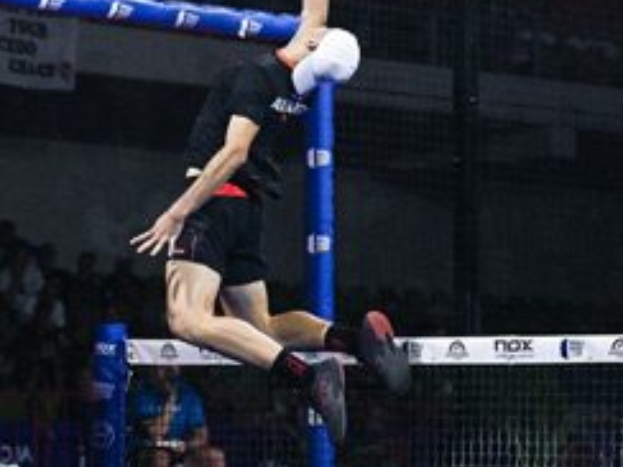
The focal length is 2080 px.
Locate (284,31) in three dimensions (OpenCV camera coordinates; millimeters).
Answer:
(-164, -1234, 12699)

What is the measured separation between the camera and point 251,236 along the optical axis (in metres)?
9.99

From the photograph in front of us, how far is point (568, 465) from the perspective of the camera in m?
15.3

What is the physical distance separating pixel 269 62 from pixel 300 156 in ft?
44.2

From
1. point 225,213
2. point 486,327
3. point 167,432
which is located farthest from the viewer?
point 486,327

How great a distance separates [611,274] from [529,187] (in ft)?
5.21

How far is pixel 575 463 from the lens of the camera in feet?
51.5

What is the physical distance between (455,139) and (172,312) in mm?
4186

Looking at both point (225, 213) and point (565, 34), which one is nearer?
point (225, 213)

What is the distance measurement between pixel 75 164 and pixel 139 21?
1156 cm

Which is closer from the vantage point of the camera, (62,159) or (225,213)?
(225,213)

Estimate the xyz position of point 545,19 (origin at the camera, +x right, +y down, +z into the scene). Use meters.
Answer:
(2.34, -2.15, 20.80)

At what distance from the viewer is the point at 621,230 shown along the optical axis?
78.3 ft

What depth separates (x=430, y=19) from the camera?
19.1 m

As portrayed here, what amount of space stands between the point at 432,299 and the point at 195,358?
374 inches

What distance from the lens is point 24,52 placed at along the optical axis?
20.5m

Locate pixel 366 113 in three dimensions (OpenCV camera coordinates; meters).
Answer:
(0.59, -1.29, 22.23)

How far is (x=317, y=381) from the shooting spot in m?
9.14

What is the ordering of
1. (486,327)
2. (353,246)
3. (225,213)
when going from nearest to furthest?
1. (225,213)
2. (486,327)
3. (353,246)

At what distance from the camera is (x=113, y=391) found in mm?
12138

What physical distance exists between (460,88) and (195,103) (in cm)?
990

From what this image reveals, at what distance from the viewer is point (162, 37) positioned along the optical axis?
2154 cm

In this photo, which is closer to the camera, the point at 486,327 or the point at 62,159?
the point at 486,327
